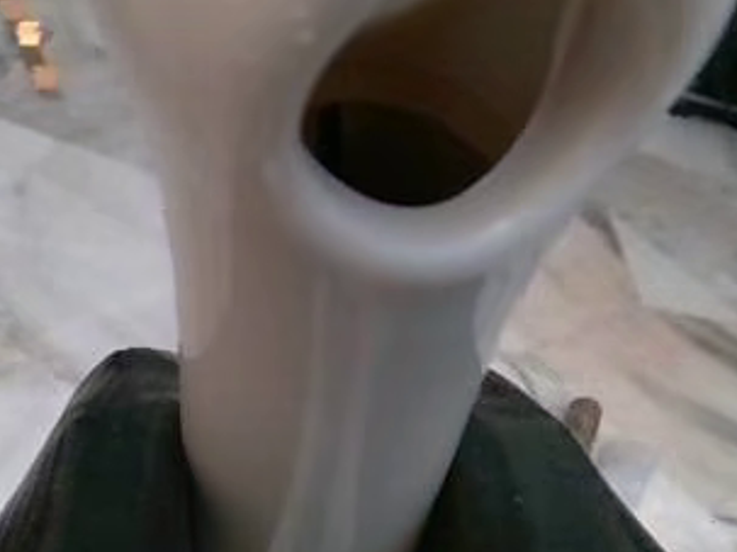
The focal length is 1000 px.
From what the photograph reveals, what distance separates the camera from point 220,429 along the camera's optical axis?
0.221 feet

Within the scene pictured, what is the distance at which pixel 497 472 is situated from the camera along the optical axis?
0.251ft

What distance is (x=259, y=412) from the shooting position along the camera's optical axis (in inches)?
2.53

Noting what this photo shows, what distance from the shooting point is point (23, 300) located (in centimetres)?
112.9

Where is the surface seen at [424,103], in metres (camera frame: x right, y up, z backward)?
(0.003, 0.011, -0.063)

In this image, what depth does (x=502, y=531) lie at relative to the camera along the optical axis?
7.1 centimetres

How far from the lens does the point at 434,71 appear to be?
0.063 m

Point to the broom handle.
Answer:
(380, 232)

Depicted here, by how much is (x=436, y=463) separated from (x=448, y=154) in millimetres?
22

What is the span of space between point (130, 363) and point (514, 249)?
0.036 meters

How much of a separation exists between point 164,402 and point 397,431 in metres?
0.022

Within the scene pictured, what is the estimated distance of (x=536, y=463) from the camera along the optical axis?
78mm

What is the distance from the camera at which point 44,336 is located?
43.25 inches

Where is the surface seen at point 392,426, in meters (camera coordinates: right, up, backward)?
(0.001, -0.010, -0.065)
